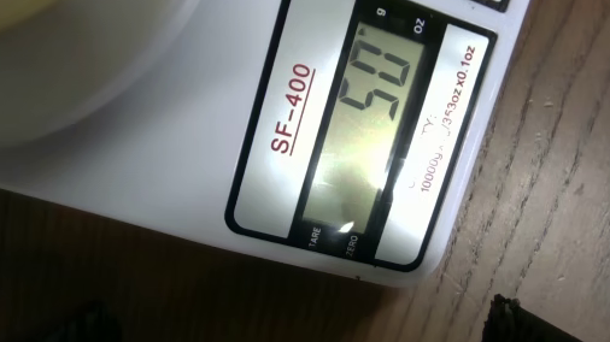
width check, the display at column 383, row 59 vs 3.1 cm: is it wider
No.
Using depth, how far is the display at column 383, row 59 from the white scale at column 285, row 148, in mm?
34 mm.
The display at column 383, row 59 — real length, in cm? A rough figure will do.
5 cm.
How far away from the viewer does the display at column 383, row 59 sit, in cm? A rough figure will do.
10 cm.
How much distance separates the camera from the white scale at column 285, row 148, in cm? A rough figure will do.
10 cm.
